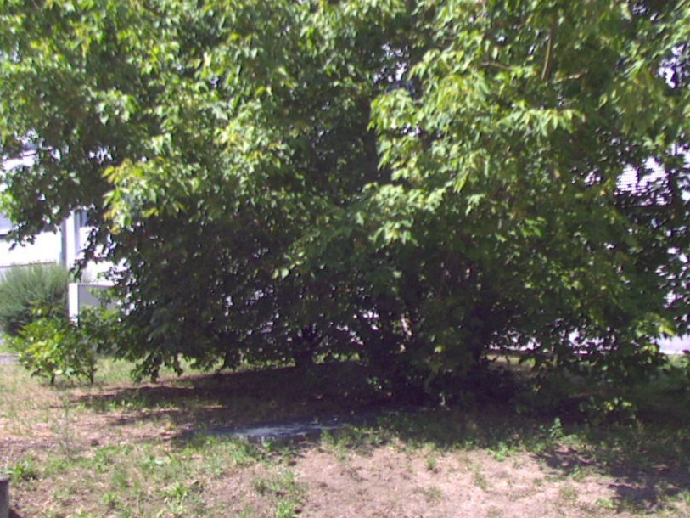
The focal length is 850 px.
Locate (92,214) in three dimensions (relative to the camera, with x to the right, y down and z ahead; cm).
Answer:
(-258, -44, 863)

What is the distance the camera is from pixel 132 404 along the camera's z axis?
739 centimetres

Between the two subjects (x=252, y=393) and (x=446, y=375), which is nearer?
(x=446, y=375)

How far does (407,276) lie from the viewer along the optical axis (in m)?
5.84

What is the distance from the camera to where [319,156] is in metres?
6.61

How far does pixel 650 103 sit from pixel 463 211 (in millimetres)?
1659

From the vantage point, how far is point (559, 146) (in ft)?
16.0

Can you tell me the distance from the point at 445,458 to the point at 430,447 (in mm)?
233

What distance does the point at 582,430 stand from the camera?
5.83m

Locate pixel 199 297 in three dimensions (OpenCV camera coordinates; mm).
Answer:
(-1341, 343, 7693)

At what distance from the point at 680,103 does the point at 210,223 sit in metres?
3.03

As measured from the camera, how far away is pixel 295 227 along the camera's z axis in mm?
6068

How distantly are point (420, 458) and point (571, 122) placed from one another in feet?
6.61

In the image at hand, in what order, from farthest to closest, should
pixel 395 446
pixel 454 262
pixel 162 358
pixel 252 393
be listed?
pixel 252 393 → pixel 162 358 → pixel 454 262 → pixel 395 446

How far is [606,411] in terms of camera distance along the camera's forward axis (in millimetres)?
6103

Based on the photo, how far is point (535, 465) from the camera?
4.94m

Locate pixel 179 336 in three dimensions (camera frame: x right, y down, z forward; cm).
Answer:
(-128, 59, 648)

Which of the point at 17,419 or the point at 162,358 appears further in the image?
the point at 162,358

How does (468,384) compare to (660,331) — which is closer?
(660,331)

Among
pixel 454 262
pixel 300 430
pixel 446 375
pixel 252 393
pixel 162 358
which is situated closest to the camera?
pixel 300 430

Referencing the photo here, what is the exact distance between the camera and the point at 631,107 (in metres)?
4.27

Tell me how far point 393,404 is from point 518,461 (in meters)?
2.40

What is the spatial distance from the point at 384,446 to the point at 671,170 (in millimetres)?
3305
